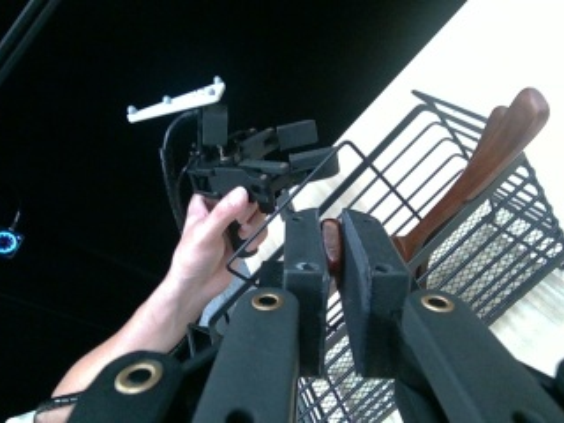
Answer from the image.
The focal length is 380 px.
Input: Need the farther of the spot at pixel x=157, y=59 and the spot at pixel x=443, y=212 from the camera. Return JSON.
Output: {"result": "spot at pixel x=157, y=59"}
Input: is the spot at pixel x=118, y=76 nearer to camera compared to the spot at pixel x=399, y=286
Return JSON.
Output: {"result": false}
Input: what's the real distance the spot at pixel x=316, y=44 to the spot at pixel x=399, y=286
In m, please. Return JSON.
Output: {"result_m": 1.064}
